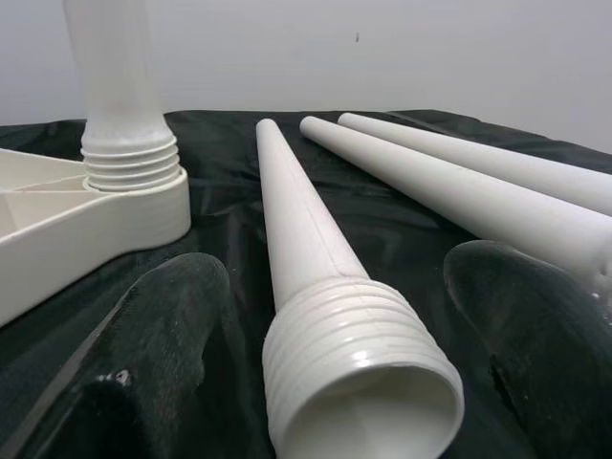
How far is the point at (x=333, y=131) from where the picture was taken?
38 cm
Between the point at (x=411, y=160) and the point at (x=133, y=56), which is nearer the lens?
the point at (x=133, y=56)
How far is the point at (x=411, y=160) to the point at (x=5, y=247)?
24 cm
